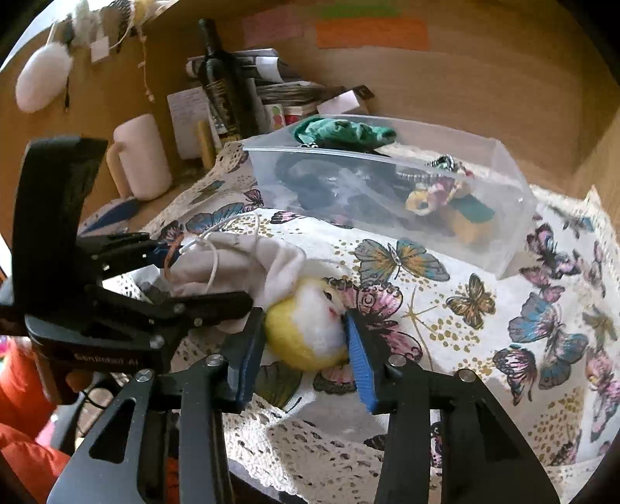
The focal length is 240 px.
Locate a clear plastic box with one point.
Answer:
[391,194]

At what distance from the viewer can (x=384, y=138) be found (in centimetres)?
19.4

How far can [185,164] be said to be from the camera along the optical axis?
442 mm

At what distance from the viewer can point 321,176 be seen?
194 millimetres

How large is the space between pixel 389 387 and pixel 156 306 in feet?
0.363

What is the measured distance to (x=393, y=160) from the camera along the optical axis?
0.494ft

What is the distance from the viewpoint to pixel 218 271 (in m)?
0.137

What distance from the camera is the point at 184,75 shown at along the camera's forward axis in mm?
346

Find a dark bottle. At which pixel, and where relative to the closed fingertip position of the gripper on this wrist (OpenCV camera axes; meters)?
(225, 85), offset (-0.123, -0.300, 0.155)

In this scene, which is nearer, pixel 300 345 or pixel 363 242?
pixel 300 345

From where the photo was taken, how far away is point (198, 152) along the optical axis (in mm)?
427

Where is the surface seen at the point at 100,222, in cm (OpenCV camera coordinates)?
(-32.7, -5.5, 27.7)

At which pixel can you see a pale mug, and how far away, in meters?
(143,159), 0.310 meters

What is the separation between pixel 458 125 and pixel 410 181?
1.015 feet

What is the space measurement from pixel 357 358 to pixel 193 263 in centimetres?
11.2

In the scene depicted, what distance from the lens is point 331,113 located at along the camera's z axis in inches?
13.76

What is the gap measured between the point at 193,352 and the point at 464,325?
0.177 m

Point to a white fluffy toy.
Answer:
(43, 81)

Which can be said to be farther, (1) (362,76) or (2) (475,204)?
(1) (362,76)

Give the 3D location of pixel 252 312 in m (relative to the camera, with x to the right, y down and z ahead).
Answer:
(-0.026, 0.027, 0.113)

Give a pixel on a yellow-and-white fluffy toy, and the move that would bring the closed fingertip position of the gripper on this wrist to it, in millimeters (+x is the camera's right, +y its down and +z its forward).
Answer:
[310, 330], offset (2, -4, -25)
